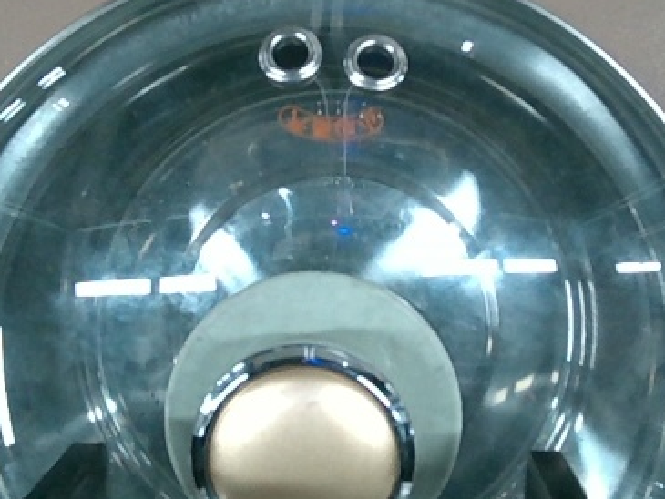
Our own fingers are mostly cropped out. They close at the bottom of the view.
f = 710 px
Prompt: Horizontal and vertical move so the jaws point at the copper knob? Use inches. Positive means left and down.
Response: +0.0, -0.8

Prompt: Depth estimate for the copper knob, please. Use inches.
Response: 5.4

